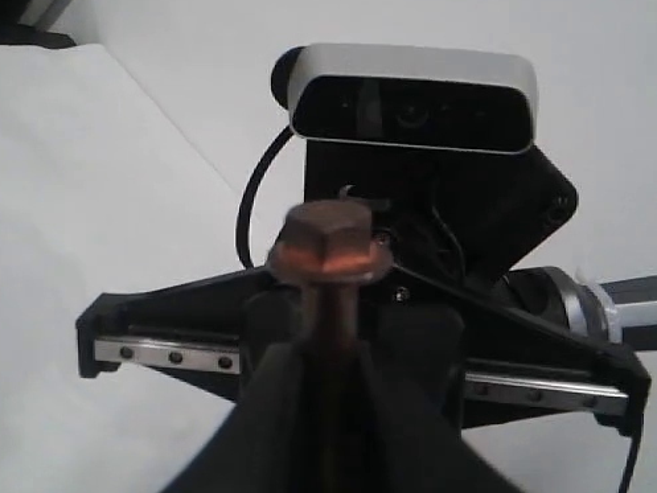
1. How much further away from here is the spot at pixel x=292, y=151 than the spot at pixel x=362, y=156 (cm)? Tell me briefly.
About 55.1 cm.
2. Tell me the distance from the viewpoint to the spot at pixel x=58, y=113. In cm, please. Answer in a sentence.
The spot at pixel x=58, y=113 sits about 57.2 cm away.
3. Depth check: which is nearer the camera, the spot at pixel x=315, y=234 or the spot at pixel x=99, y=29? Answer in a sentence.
The spot at pixel x=315, y=234 is nearer.
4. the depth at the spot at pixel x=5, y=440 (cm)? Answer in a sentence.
I'd estimate 33.3 cm.
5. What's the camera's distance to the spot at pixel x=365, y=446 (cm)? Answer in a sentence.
It's roughly 9.9 cm from the lens.
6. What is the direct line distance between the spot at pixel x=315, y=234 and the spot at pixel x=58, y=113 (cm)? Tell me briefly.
Looks like 54.6 cm.
